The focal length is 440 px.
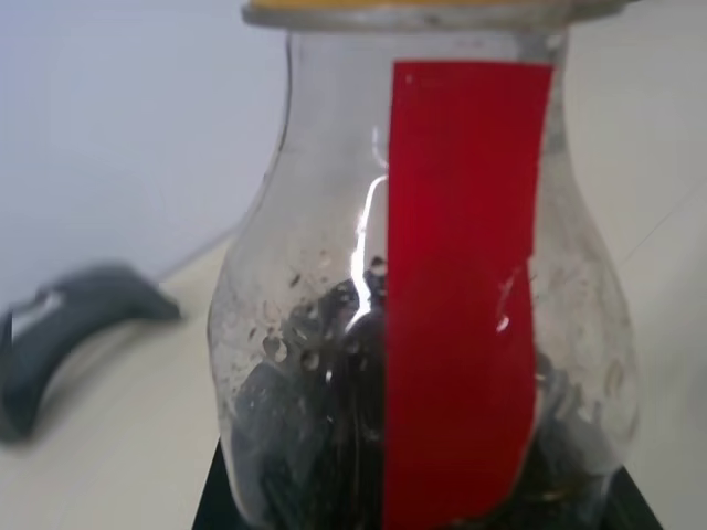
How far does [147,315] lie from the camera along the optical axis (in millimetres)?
419

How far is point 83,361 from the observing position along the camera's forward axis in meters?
0.405

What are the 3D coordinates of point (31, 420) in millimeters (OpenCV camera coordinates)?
(-265, 127, 357)

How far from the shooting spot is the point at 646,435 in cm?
19.5

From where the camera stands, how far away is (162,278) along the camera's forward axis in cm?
47.3

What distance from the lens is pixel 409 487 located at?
65mm

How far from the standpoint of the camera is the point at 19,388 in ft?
1.143

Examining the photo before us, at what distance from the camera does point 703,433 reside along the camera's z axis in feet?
0.617

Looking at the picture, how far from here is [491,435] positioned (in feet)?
0.251

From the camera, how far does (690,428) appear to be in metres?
0.191
